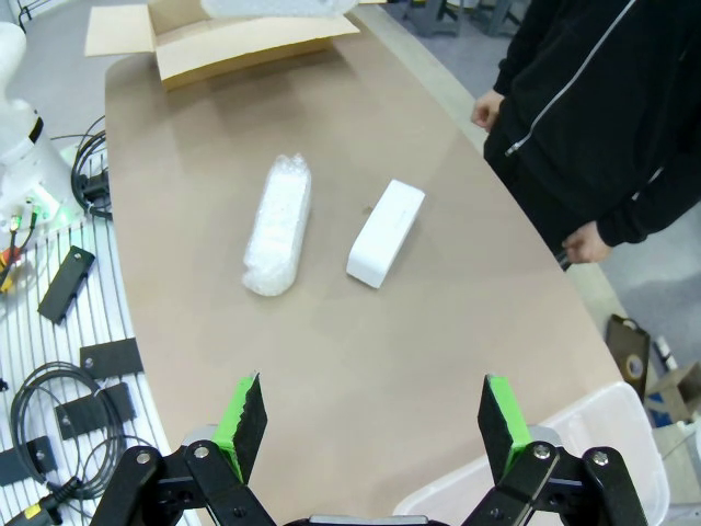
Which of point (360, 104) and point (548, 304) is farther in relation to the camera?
point (360, 104)

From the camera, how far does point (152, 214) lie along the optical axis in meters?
0.53

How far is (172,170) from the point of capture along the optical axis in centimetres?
57.1

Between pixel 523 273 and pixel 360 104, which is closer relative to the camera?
pixel 523 273

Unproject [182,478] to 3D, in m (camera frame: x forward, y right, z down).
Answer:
(0.085, -0.042, 0.052)

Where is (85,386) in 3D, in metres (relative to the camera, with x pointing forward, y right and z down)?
(0.538, -0.435, 0.188)

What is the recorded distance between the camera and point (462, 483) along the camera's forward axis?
41.1 centimetres

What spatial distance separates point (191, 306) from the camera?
1.577ft

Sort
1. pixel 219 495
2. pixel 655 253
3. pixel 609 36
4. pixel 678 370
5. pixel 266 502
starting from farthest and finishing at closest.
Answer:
pixel 655 253
pixel 678 370
pixel 609 36
pixel 266 502
pixel 219 495

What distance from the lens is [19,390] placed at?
1.606 ft

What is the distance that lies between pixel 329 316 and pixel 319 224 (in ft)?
0.44

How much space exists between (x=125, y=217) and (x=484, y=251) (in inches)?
21.05

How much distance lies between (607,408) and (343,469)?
32.6 cm

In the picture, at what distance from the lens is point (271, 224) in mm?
452

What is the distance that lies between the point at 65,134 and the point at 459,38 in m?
2.54

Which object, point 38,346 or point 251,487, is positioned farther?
point 38,346

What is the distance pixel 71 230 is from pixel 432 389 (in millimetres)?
726

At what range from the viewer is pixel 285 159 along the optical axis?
50.1 centimetres

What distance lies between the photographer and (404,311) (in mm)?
504

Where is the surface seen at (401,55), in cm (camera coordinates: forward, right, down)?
(214.3, 31.0, -130.5)

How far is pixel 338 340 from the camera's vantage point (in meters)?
0.48

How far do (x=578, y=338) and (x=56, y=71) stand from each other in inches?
124.17

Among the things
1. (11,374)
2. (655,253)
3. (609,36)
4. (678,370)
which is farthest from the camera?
(655,253)
